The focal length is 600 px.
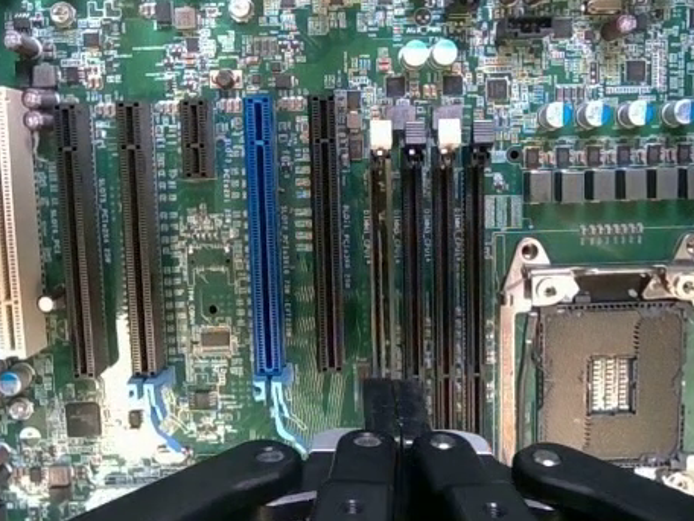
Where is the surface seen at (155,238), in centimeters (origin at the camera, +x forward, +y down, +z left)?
(20.2, -0.8, 6.4)

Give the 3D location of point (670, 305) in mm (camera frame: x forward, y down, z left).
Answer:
(206, 15, -111)

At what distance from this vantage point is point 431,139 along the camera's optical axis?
0.196 m

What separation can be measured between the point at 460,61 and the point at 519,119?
0.028m

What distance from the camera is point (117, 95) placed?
19.6 centimetres

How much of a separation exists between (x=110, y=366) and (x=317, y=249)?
0.083m

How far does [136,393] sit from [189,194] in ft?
0.220

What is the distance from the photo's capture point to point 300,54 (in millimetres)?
195

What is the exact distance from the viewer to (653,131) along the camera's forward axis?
0.198 metres

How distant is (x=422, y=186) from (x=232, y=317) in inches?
3.09

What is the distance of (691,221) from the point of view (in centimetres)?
20.3

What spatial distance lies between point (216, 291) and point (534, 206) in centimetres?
11.2

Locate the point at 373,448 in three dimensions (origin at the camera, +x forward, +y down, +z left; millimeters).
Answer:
(115, 35, -5)

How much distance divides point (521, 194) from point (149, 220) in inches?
4.92

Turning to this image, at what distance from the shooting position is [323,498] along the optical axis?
0.093 meters

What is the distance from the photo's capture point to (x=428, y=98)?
0.645 feet

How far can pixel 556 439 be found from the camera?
21.2cm

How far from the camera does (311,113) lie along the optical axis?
193 mm
